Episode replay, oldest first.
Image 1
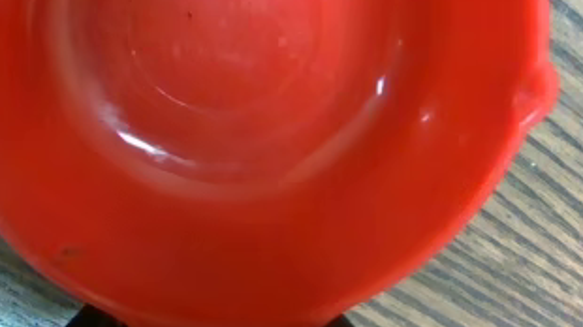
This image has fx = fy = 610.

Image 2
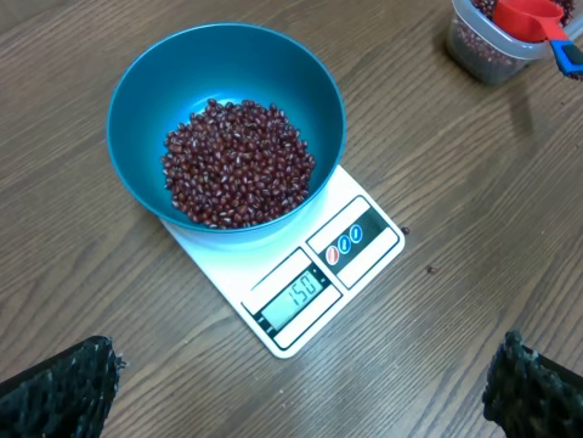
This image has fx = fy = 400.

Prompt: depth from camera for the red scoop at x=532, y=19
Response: approximately 36.3 cm

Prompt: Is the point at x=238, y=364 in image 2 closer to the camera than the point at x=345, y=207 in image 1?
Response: no

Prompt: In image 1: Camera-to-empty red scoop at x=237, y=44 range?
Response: approximately 8.9 cm

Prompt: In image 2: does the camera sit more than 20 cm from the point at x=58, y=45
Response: yes

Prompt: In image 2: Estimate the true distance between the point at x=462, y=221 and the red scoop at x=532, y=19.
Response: approximately 20.5 cm

